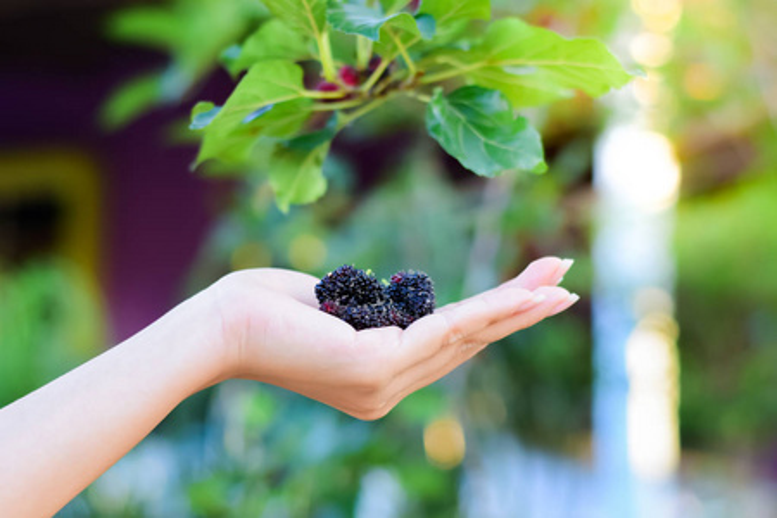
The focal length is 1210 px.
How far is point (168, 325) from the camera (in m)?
0.57
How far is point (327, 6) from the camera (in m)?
0.53
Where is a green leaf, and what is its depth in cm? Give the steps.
Pixel: (536, 64)
Opposite edges: (435, 57), (631, 76)
Size in pixels = √((631 − 435)² + (76 − 57)²) = 197 px
Physical size ≈ 9.0 cm
Distance from the camera = focal length × physical size / size in pixels = 1210 × 9.0 / 197 = 55.3 cm
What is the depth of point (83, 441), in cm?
54.0
